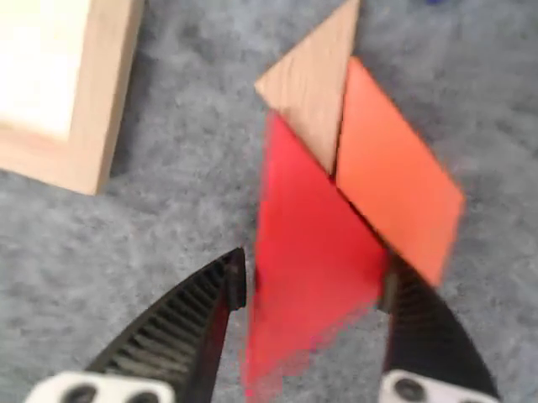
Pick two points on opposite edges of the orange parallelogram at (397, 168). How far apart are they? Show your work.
Physical size ≈ 2.6 cm
Edge pixels: (352, 203), (426, 146)
Size in the image = √((426 − 352)² + (203 − 146)²) = 93 px
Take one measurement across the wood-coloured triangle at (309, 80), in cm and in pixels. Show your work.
Physical size ≈ 2.1 cm
Edge pixels: (263, 73), (343, 86)
Size in the image = √((343 − 263)² + (86 − 73)²) = 81 px
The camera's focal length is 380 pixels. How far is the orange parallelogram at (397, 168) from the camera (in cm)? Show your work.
Distance = focal length × physical size / size in the image = 380 × 2.6 / 93 = 10.6 cm
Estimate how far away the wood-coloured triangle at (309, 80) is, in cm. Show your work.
Distance = focal length × physical size / size in the image = 380 × 2.1 / 81 = 9.9 cm
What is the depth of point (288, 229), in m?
0.115
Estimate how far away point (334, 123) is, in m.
0.105
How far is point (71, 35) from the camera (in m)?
0.100
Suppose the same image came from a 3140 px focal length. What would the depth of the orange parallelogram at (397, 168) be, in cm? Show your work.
Distance = focal length × physical size / size in the image = 3140 × 2.6 / 93 = 87.8 cm
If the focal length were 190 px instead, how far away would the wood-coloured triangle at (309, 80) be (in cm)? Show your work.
Distance = focal length × physical size / size in the image = 190 × 2.1 / 81 = 4.9 cm
